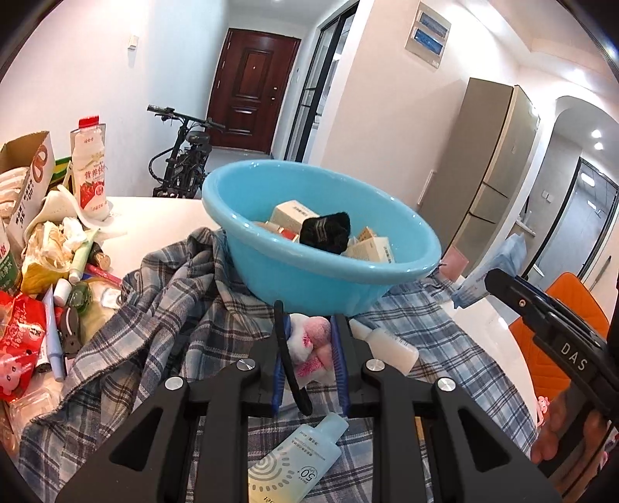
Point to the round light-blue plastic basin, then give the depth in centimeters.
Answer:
(271,267), 21.0 centimeters

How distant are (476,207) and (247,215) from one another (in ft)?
5.280

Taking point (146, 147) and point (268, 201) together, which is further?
point (146, 147)

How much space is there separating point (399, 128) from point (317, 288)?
1.620 metres

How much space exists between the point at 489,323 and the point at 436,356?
213mm

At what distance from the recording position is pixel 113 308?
0.637 ft

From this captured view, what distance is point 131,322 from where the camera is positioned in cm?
16.3

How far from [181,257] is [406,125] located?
1679 mm

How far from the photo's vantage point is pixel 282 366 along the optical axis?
0.271 feet

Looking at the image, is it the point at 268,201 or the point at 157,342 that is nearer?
the point at 157,342

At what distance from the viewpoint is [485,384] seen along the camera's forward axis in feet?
0.785

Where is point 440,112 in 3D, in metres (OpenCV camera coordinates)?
(0.996, -1.100, 1.326)

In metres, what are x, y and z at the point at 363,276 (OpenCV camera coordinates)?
(0.040, 0.013, 0.170)

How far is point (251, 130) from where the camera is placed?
3408 mm

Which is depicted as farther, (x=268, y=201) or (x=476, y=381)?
(x=268, y=201)

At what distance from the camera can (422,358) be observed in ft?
0.834

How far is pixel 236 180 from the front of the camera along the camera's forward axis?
11.91 inches

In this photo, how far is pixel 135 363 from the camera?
0.144 metres
